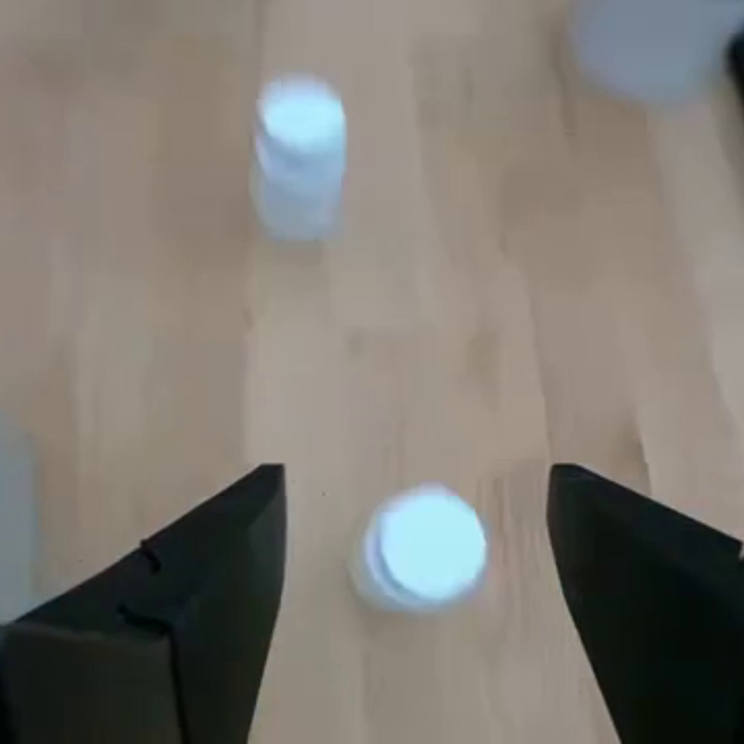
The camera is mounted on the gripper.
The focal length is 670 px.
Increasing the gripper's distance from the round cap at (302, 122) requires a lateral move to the right.
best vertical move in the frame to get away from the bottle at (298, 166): down
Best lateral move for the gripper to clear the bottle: right.
